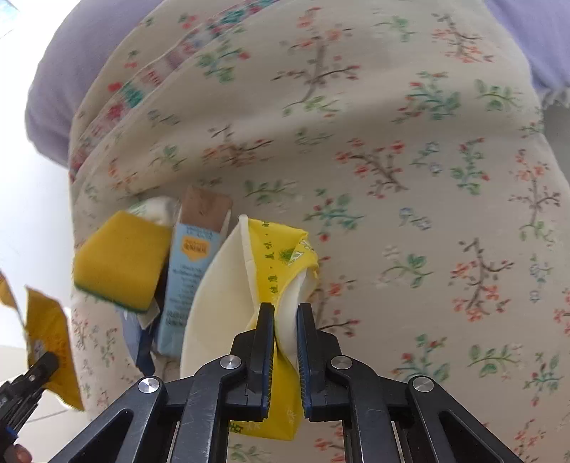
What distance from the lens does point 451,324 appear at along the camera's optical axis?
13.3cm

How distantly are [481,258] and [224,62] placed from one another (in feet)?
0.83

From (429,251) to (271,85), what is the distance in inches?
7.00

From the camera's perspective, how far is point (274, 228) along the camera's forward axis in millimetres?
135

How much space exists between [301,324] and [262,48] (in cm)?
18.3

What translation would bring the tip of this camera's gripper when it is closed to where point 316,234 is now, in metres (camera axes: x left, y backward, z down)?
(-0.024, -0.060, -0.042)

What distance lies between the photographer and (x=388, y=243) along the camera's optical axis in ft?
0.55

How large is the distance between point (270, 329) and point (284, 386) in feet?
0.10

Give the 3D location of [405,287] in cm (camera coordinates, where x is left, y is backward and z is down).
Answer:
(-9.1, -15.5, 3.5)

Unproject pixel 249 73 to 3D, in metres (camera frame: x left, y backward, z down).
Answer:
(0.028, -0.142, -0.129)

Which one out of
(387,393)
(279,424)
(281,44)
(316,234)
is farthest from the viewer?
(316,234)

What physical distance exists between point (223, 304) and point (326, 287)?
81 mm

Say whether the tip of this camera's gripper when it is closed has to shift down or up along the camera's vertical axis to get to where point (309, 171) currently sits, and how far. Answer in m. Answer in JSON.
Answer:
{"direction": "up", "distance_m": 0.100}

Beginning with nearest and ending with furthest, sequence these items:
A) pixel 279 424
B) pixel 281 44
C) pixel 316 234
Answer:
pixel 279 424 → pixel 281 44 → pixel 316 234

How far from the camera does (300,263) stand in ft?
0.39

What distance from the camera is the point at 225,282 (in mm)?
139

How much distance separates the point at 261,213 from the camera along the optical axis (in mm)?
210

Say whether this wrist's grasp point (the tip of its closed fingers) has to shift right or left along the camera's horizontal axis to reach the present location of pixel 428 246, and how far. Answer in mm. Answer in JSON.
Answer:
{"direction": "right", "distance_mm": 110}

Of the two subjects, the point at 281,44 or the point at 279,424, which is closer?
the point at 279,424

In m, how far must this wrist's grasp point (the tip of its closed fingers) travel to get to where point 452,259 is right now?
0.13

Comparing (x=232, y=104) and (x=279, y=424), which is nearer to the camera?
(x=279, y=424)

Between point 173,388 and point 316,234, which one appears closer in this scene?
point 173,388

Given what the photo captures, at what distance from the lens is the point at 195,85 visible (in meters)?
0.14

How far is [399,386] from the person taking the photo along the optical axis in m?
0.06

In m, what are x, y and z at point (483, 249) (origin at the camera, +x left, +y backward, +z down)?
(-0.160, -0.136, 0.007)

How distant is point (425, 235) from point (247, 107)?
0.572 ft

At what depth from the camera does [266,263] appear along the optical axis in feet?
0.41
